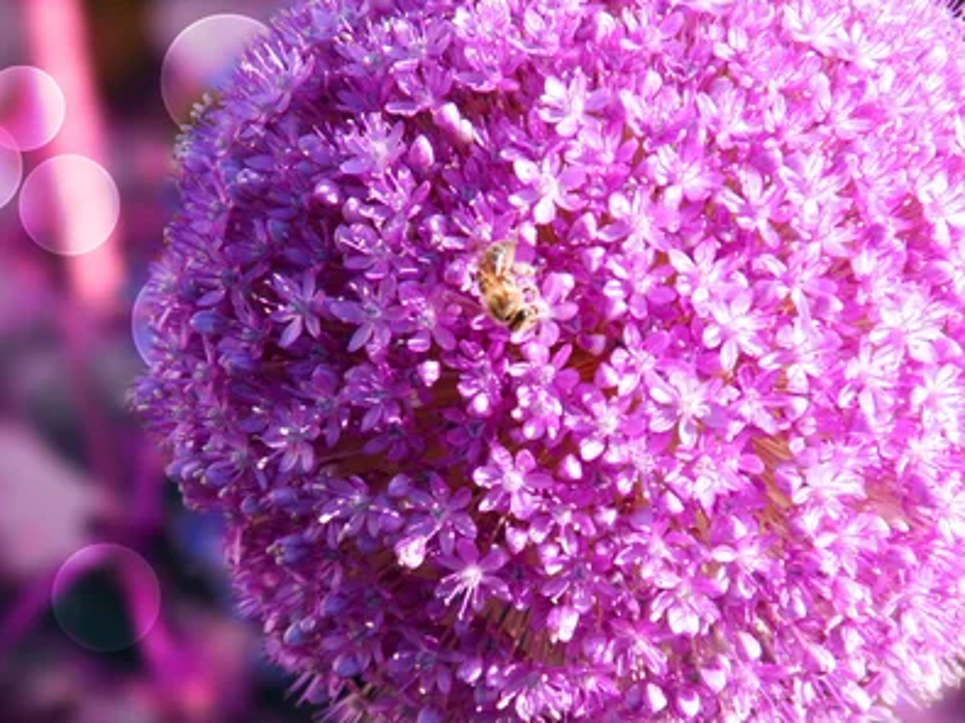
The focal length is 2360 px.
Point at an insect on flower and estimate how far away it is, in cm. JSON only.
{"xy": [509, 289], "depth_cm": 32.5}
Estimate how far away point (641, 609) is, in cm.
33.1
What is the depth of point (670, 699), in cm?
33.5
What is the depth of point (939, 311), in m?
0.335
